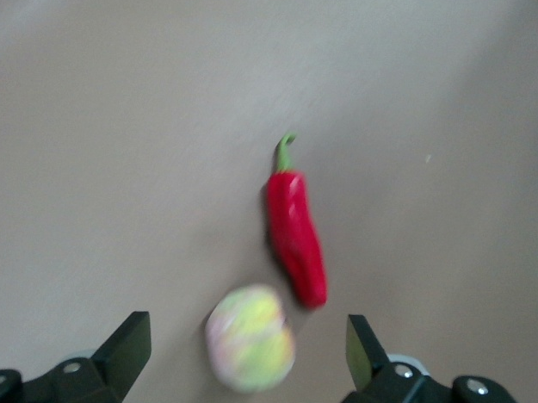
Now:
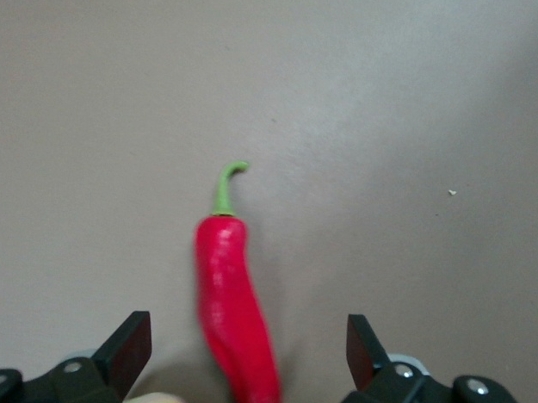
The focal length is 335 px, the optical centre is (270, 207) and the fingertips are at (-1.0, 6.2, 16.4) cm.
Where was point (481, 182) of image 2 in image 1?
[446, 152]
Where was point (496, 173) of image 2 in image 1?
[455, 147]
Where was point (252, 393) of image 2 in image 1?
[314, 288]
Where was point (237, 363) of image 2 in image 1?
[303, 268]
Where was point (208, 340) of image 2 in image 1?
[281, 254]
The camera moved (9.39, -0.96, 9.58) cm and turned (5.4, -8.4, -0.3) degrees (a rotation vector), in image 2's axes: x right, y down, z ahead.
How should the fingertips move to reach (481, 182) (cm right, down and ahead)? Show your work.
Match in image 1: (446, 152)
Lens distortion: small
With the camera's turn undone = (446, 152) rotated by (-5.4, 8.4, 0.3) degrees = (512, 182)
Parallax in x = 512 - 481 = 31 px
Pixels from centre = 512 - 270 = 242 px
Depth = (focal length * move right - pixels from centre * move ahead) / parallax = (335 * 9.39 - 242 * 9.58) / 31 = (3145.65 - 2318.36) / 31 = 827.29 / 31 = 26.7 cm
Right of the camera ≈ 17.0 cm
Down from the camera ≈ -2.1 cm
From the fingertips = (right, down, depth) - fingertips = (17.0, -2.1, 26.7) - (-1.0, 6.2, 16.4) = (18.0, -8.3, 10.3) cm
Between the fingers? no
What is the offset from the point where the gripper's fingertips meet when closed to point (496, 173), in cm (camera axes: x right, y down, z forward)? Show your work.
Match in image 1: (455, 147)
Lens distortion: small
With the camera's turn undone = (455, 147) rotated by (-5.4, 8.4, 0.3) degrees = (522, 176)
Parallax in x = 522 - 496 = 26 px
Pixels from centre = 522 - 270 = 252 px
Depth = (focal length * move right - pixels from centre * move ahead) / parallax = (335 * 9.39 - 252 * 9.58) / 26 = (3145.65 - 2414.16) / 26 = 731.49 / 26 = 28.1 cm
Right of the camera ≈ 19.2 cm
Down from the camera ≈ -3.0 cm
From the fingertips = (right, down, depth) - fingertips = (19.2, -3.0, 28.1) - (-1.0, 6.2, 16.4) = (20.2, -9.2, 11.7) cm
Between the fingers? no
